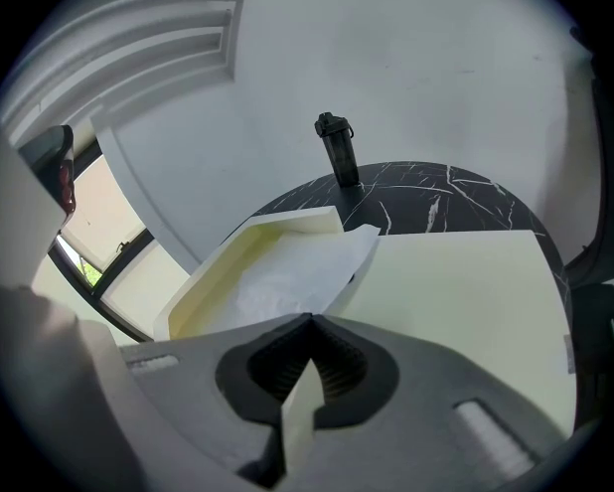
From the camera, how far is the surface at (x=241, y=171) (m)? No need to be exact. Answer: ~1.03 m.
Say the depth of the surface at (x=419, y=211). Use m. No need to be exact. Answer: ~0.23 m.
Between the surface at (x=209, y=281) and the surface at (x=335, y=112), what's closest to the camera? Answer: The surface at (x=209, y=281).
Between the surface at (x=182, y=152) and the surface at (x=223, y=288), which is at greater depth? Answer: The surface at (x=182, y=152).
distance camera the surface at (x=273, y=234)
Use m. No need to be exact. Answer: ~0.31 m.
